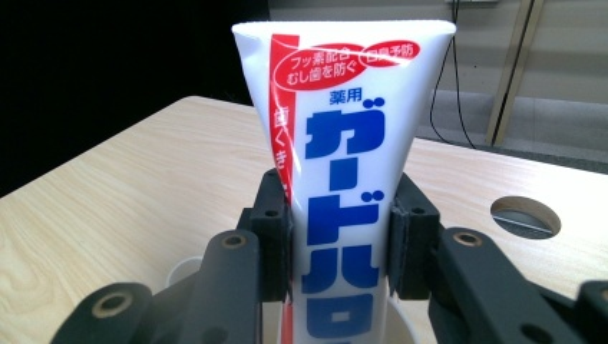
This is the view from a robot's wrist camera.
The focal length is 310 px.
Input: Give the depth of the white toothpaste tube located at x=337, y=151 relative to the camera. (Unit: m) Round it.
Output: 0.08 meters.
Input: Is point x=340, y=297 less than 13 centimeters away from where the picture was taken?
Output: Yes.
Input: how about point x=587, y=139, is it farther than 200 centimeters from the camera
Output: No.
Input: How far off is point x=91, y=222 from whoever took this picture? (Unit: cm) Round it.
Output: 34 centimeters.
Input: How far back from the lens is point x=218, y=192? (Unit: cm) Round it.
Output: 35 centimeters.
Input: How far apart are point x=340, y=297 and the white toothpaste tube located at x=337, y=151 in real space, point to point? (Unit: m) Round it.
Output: 0.04 meters.
